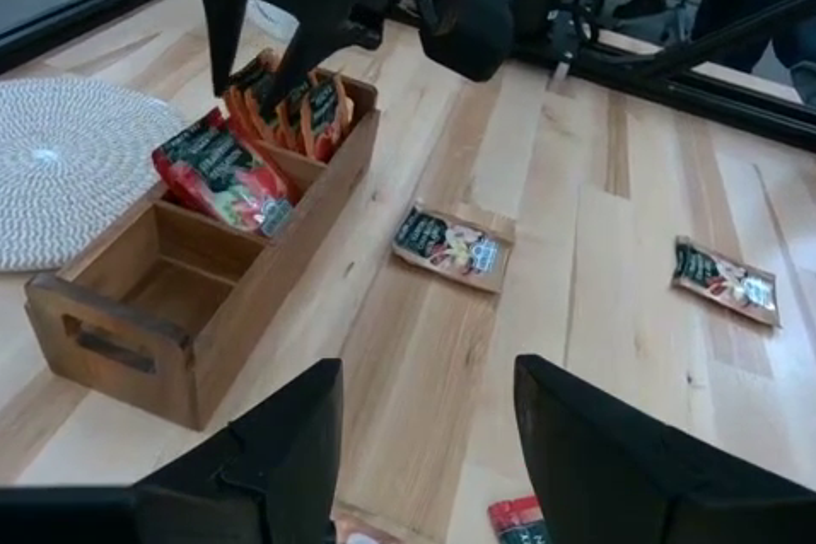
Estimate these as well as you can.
### how far left or right do the fingers have to go to be in line with the wooden three-compartment tray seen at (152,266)
left by 13.6 centimeters

### What's the along-axis gap between the gripper tips and the wooden three-compartment tray?
19.0 centimeters

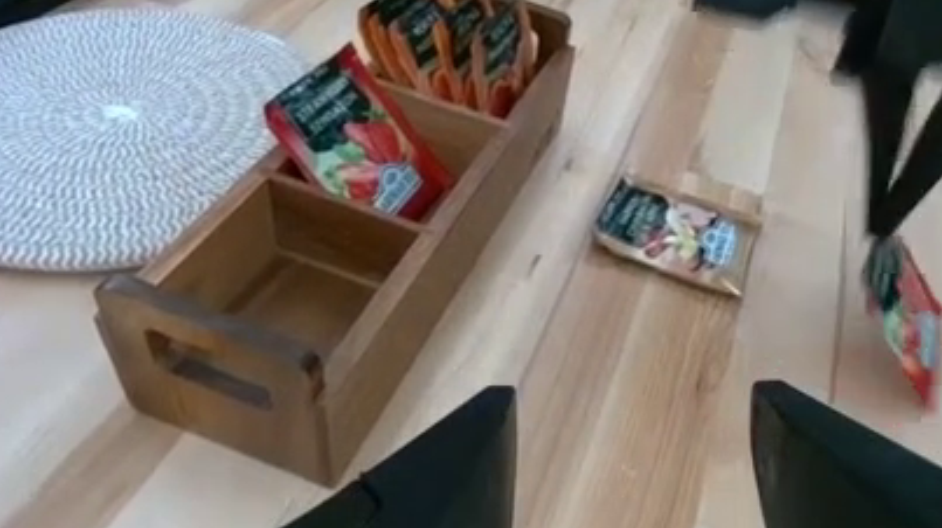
### how far left or right do the fingers have to go to be in line with the wooden three-compartment tray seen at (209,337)
left by 11.6 centimeters

### What's the along-axis gap between the gripper tips and the wooden three-compartment tray?
10.6 centimeters

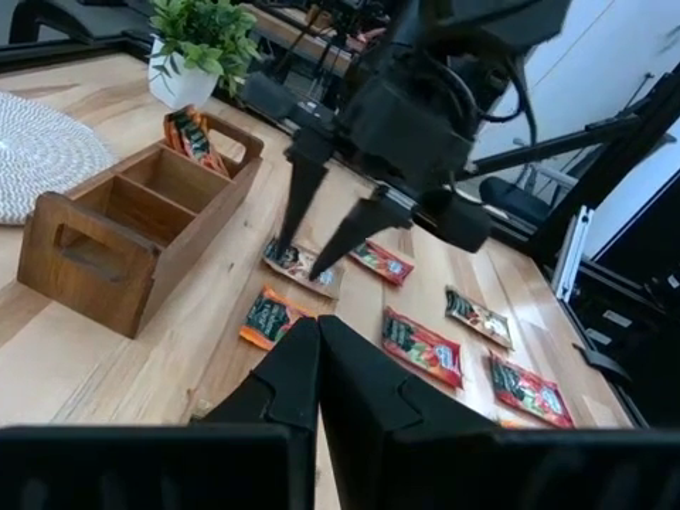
### how far left or right do the fingers have to go to be in line with the brown wooden three-compartment tray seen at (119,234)
left by 9.4 centimeters

### What's the along-axis gap between the gripper tips and the brown wooden three-compartment tray?
13.4 centimeters

